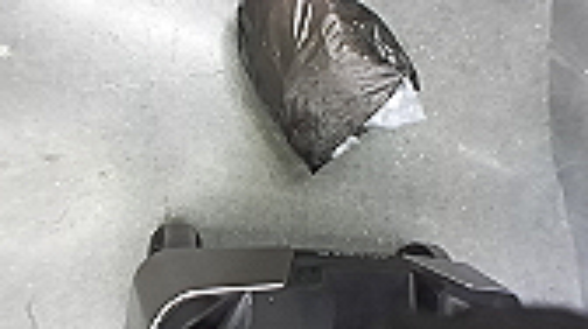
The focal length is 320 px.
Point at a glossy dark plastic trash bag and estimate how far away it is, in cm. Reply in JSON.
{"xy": [341, 75], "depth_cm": 49.1}
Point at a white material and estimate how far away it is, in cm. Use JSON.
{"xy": [404, 106], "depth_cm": 52.6}
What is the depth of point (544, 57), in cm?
107.0
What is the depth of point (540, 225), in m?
1.121
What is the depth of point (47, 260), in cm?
55.7
